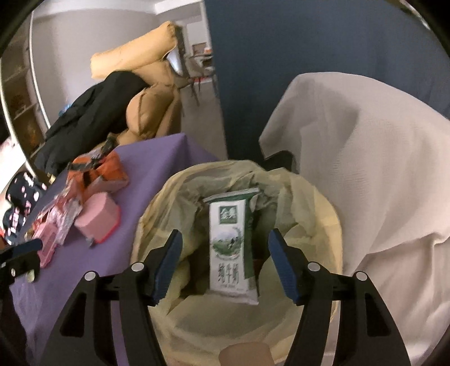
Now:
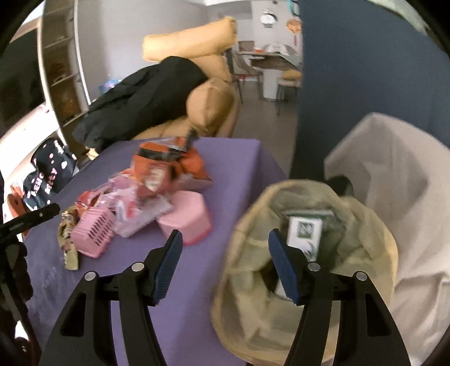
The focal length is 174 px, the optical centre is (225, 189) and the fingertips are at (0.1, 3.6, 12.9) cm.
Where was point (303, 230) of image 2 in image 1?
[226, 214]
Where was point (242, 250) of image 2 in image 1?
[147, 243]
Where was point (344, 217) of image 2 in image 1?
[273, 192]
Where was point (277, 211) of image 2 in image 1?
[192, 199]
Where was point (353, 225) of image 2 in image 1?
[285, 199]
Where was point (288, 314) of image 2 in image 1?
[199, 311]
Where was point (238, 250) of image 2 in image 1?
[140, 243]
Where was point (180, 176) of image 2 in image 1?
[94, 181]
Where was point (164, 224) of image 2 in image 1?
[77, 225]
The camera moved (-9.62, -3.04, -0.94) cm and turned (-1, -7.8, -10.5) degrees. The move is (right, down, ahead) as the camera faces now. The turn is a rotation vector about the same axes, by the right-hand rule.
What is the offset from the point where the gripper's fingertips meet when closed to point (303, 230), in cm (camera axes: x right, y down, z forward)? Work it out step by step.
Same point in image 1: (226, 214)
Lens distortion: too large to triangulate
Estimated depth: about 25.3 cm
Right of the camera: about 12.6 cm
Down from the camera: about 6.5 cm
From the fingertips = (right, down, depth) - fingertips = (12.6, 6.5, 25.3) - (0.1, 3.6, 12.9) = (12.5, 2.9, 12.4) cm
Between the fingers? no
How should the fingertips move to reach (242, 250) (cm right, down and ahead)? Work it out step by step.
Same point in image 1: (147, 243)
Lens distortion: too large to triangulate
Estimated depth: about 20.1 cm
Right of the camera: about 2.1 cm
Down from the camera: about 7.4 cm
From the fingertips = (right, down, depth) - fingertips = (2.1, 7.4, 20.1) - (0.1, 3.6, 12.9) = (2.0, 3.8, 7.2) cm
Between the fingers? no
